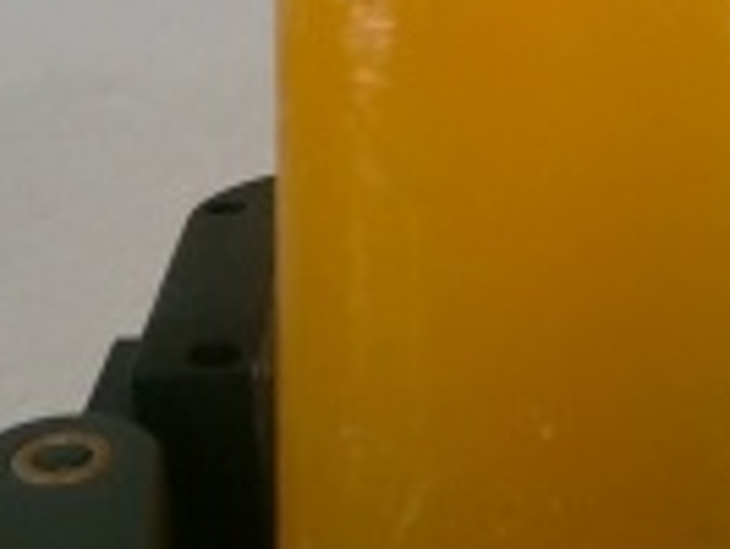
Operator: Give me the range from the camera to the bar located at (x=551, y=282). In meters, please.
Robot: It's roughly 0.072 meters from the lens.
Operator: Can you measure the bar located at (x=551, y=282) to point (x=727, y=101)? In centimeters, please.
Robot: Roughly 1.6 centimeters in a straight line.
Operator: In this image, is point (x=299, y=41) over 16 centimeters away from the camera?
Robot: No
